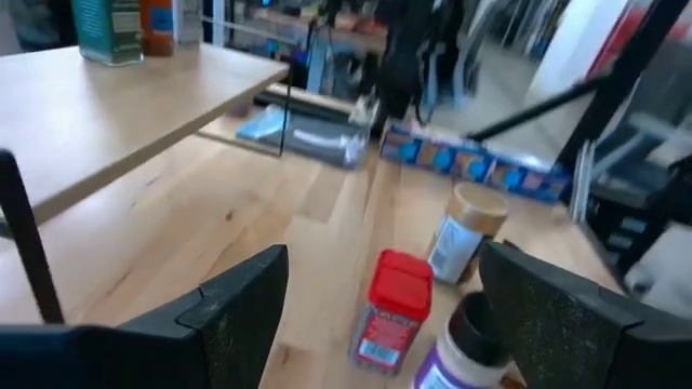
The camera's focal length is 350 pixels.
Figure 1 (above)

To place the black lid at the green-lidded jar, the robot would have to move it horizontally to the left in the image.
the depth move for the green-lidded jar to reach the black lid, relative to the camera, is closer
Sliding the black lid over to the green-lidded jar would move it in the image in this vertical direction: up.
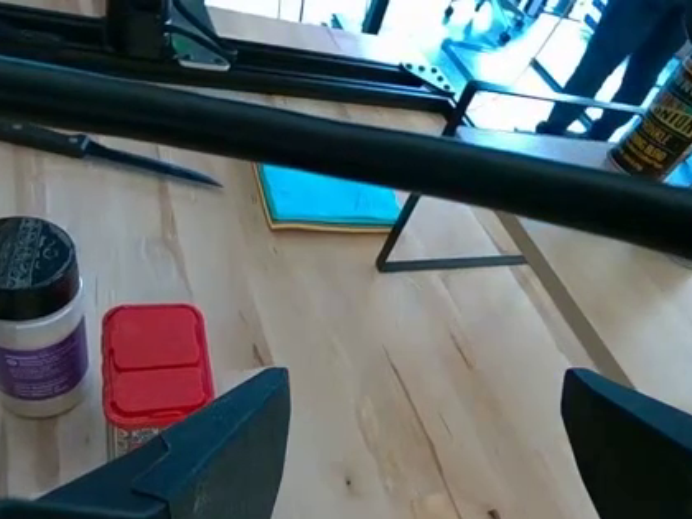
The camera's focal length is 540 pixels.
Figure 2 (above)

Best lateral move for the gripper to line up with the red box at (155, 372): left.
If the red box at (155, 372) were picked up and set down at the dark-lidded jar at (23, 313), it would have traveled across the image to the left.
